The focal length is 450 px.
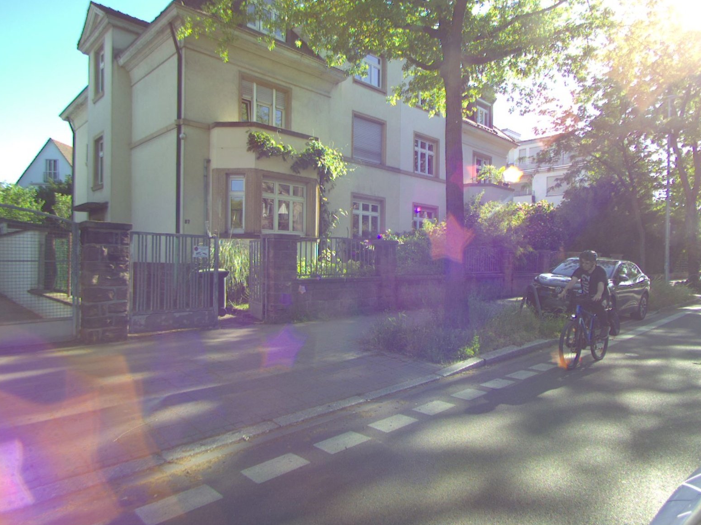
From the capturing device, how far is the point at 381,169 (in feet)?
62.6

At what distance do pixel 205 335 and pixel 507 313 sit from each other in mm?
6092

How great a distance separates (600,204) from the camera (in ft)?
86.8

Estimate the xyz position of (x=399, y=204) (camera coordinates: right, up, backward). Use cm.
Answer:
(215, 247, -1997)

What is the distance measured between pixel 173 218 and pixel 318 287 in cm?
595

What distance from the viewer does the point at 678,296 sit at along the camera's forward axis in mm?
16592

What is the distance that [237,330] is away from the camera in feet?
26.4

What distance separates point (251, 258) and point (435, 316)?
4.26m

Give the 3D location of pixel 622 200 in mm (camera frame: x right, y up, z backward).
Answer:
(17015, 3729, -28872)

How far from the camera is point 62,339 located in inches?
261

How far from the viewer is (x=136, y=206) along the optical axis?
1556 cm

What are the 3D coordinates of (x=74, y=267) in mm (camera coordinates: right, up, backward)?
(-4210, -64, -6719)

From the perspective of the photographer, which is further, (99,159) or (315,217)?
(99,159)

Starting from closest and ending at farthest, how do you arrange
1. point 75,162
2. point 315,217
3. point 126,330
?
point 126,330
point 315,217
point 75,162

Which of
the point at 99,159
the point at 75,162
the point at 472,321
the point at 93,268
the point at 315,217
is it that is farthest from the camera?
the point at 75,162

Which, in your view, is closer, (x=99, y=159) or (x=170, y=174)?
(x=170, y=174)

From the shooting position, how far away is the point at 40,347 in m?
6.39

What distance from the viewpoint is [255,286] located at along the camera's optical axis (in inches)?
389

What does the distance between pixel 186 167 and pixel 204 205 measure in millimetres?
1167

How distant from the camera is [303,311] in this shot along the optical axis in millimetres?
9697

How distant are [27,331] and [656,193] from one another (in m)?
36.4

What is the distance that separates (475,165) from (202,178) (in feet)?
53.4

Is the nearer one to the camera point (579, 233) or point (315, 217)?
point (315, 217)
